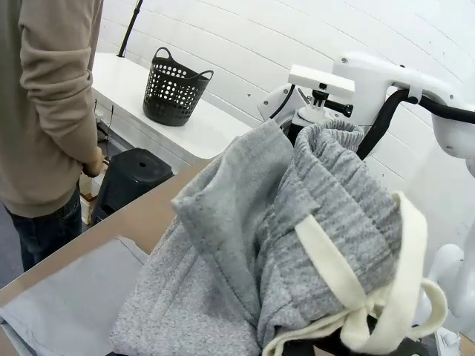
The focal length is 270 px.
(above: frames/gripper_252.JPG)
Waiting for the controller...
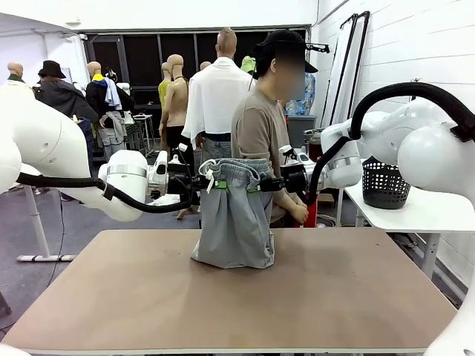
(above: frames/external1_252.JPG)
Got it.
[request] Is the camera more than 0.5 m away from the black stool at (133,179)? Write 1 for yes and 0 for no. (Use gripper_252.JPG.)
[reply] 1
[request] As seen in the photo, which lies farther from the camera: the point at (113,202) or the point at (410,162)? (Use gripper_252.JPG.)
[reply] The point at (410,162).
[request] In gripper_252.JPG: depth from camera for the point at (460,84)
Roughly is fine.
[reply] Roughly 1.21 m.
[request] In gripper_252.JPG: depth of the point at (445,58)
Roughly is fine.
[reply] Roughly 1.20 m.
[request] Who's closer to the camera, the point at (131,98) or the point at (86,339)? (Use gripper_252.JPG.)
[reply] The point at (86,339).
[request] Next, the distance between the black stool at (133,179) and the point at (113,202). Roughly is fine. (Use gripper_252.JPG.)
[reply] Roughly 0.19 m.
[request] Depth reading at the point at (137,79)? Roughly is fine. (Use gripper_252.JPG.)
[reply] Roughly 1.26 m.
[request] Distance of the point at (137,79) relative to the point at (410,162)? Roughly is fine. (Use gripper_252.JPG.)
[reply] Roughly 1.66 m.
